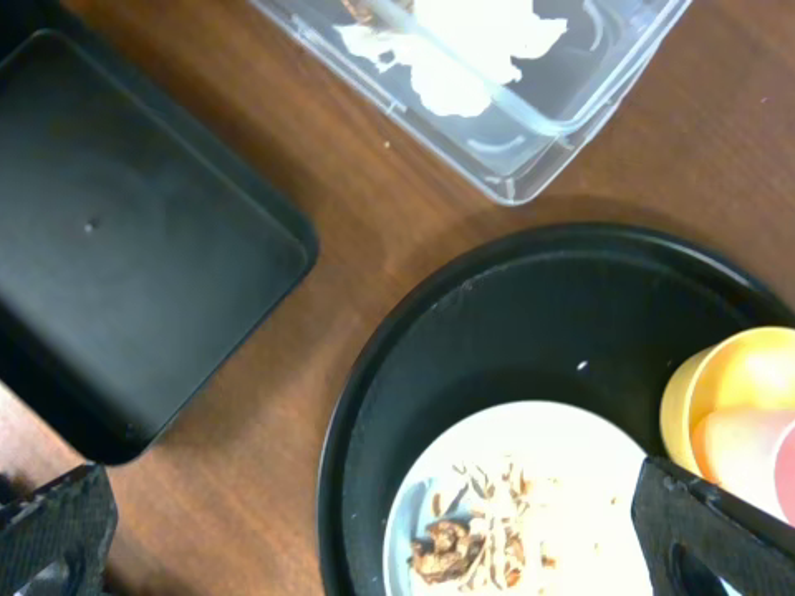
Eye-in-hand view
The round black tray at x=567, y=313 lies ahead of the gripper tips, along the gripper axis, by 10 in.
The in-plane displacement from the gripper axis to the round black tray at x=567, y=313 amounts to 5 in right and 4 in down.
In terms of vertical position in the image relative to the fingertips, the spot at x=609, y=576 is further down.
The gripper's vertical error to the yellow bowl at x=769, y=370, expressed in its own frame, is 5 in down.
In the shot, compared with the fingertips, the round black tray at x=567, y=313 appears higher.
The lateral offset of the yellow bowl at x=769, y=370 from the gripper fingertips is 10 in right.
